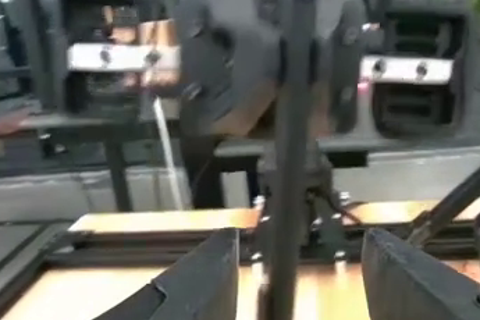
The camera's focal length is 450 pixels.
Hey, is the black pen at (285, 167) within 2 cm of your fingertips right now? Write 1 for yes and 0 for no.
0
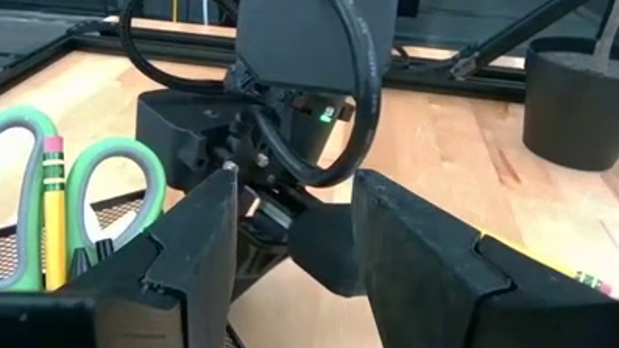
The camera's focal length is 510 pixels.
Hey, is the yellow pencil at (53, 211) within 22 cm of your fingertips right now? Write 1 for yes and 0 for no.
1
